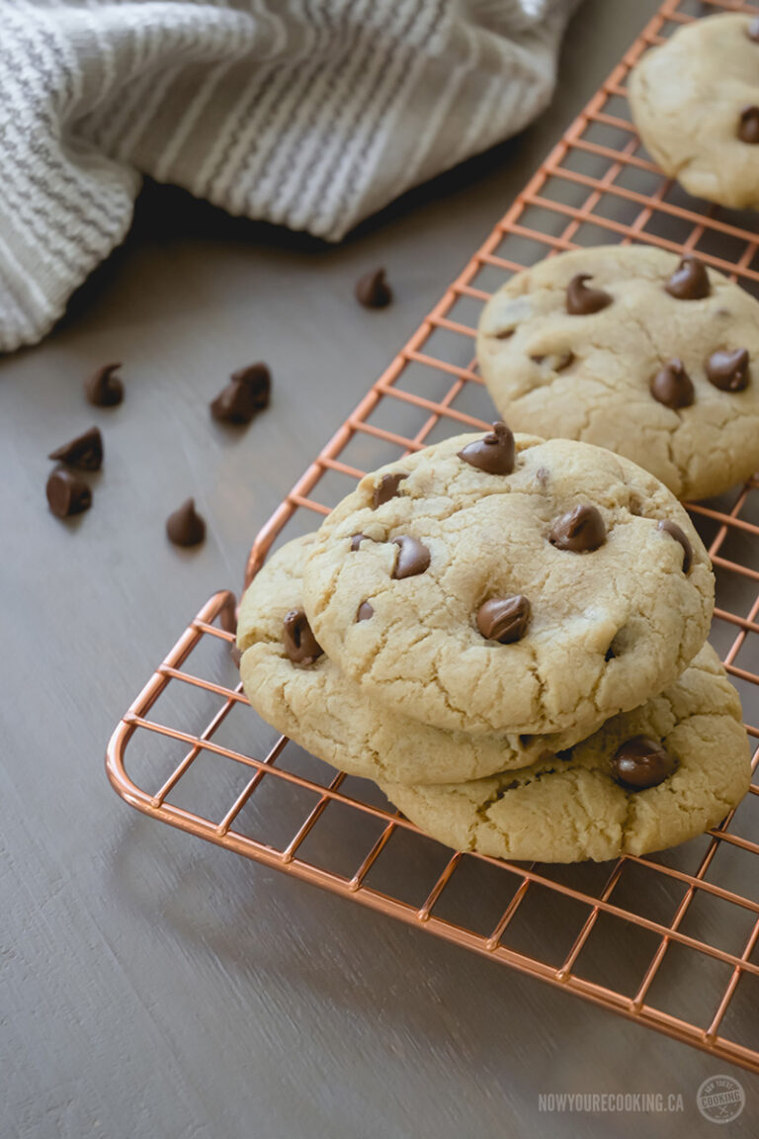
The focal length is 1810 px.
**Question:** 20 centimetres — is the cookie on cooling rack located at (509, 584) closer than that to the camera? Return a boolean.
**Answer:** false

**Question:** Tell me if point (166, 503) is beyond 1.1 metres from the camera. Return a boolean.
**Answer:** false

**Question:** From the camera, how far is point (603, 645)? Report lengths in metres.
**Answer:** 0.358 metres

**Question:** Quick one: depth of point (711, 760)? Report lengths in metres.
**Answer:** 0.387 metres

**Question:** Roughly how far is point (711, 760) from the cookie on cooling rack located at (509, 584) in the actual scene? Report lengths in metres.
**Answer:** 0.060 metres

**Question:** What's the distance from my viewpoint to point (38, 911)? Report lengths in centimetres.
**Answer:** 40.7 centimetres

